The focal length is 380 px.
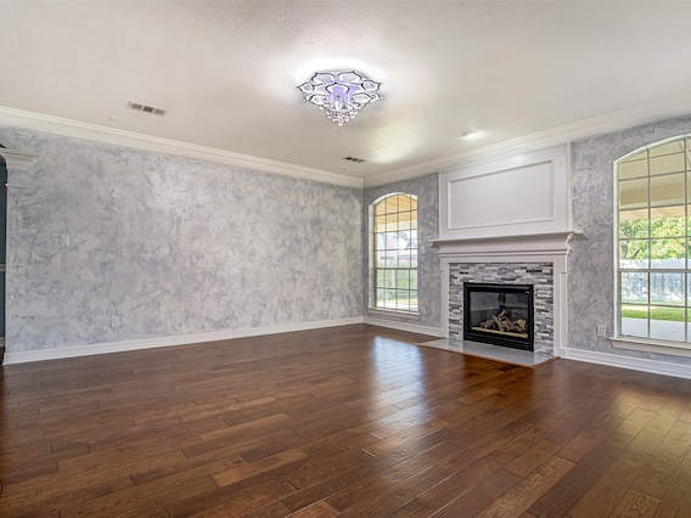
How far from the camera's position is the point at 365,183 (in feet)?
25.1

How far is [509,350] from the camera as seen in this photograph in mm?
5040

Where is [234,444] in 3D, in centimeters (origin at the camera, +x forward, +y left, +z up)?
(245, 71, -119)

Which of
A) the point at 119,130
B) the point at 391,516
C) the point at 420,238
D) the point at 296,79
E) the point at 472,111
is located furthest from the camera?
the point at 420,238

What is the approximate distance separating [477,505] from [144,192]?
539 cm

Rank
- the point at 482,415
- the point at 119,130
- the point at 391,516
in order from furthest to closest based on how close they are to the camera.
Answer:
the point at 119,130
the point at 482,415
the point at 391,516

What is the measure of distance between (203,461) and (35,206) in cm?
419

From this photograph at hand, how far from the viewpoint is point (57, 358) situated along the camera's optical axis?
473cm

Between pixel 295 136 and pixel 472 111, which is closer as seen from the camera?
pixel 472 111

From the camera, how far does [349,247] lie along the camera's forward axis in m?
7.53

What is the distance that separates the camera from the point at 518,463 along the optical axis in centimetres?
213

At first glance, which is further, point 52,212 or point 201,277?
point 201,277

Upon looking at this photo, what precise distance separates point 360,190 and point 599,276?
4621mm

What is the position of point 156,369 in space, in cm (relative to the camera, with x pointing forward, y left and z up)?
(428, 210, -122)

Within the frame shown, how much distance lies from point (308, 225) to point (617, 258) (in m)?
4.74

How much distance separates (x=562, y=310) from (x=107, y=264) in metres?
5.92

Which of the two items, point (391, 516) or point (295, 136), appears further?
point (295, 136)

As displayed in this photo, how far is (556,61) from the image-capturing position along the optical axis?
3.14 meters

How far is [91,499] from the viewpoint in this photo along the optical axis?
74.3 inches

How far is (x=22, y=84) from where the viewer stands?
3.81 metres

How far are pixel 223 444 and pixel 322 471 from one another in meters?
0.75

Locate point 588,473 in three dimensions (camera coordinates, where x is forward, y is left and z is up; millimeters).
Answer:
(2030, -1343, -1186)

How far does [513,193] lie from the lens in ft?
17.3
